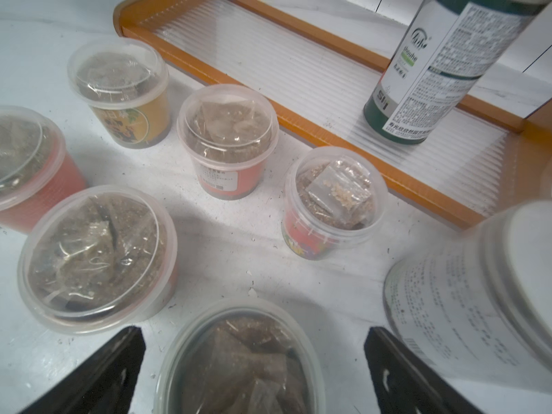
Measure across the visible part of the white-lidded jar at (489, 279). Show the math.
Actual size ≈ 8.5 cm
Edge pixels: (489, 218), (489, 381)
Size in the image = 381 - 218 = 163 px
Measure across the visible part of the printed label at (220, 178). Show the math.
Actual size ≈ 3.4 cm
Edge pixels: (199, 175), (237, 182)
Size in the image = √((237 - 199)² + (182 - 175)²) = 39 px
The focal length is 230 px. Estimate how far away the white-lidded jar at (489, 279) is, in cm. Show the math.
Depth = focal length · actual size / size in the image = 230 · 8.5 / 163 = 12.0 cm
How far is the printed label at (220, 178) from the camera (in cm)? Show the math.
Depth = focal length · actual size / size in the image = 230 · 3.4 / 39 = 20.1 cm
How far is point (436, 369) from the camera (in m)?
0.162
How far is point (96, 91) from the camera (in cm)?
19.1
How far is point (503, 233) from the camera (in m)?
0.113
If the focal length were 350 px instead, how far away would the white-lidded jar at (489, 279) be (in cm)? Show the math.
Depth = focal length · actual size / size in the image = 350 · 8.5 / 163 = 18.3 cm
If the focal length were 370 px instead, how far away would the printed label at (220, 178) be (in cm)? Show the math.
Depth = focal length · actual size / size in the image = 370 · 3.4 / 39 = 32.3 cm
